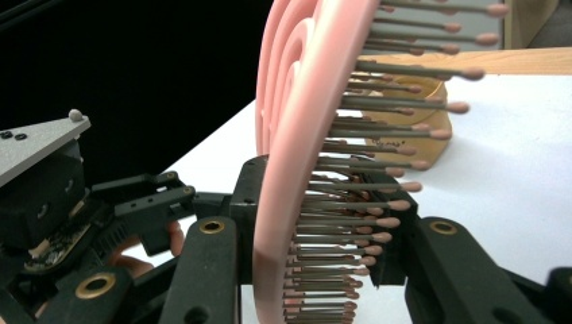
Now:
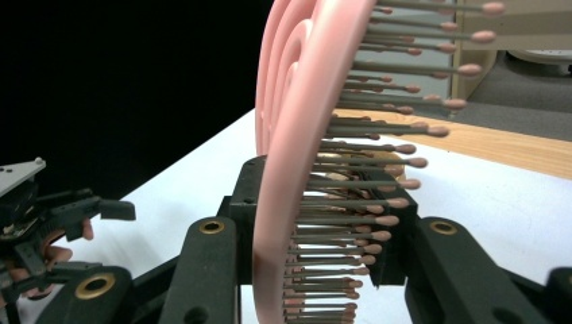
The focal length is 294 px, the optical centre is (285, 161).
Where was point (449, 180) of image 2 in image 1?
[501, 101]
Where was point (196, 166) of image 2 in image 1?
[234, 131]
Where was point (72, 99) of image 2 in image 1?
[120, 91]
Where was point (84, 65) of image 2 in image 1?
[127, 59]
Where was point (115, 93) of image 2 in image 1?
[157, 83]
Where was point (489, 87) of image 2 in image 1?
[551, 33]
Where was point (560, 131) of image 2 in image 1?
out of view
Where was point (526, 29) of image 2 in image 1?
out of view
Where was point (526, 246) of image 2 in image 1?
out of view
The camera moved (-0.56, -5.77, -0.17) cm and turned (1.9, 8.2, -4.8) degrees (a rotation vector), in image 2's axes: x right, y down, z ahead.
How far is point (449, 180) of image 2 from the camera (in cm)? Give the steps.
Match in image 1: (501, 101)
Lens distortion: small
Without the rotation = (501, 101) rotated by (-1.9, -8.2, 4.8) degrees = (445, 131)
Shift in y = 131 - 180 = -49 px
Pixels from centre = 131 - 161 = -30 px
Depth = (focal length * move down - pixels from centre * move ahead) / shift = (294 * (-5.77) - (-30) * (-0.17)) / (-49) = (-1696.38 - 5.1) / (-49) = -1701.48 / (-49) = 34.7 cm
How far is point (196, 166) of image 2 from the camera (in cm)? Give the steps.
Match in image 1: (234, 131)
Lens distortion: small
Without the rotation = (234, 131) rotated by (-1.9, -8.2, 4.8) degrees = (192, 134)
Shift in y = 134 - 166 = -32 px
Pixels from centre = 134 - 161 = -27 px
Depth = (focal length * move down - pixels from centre * move ahead) / shift = (294 * (-5.77) - (-27) * (-0.17)) / (-32) = (-1696.38 - 4.59) / (-32) = -1700.97 / (-32) = 53.2 cm
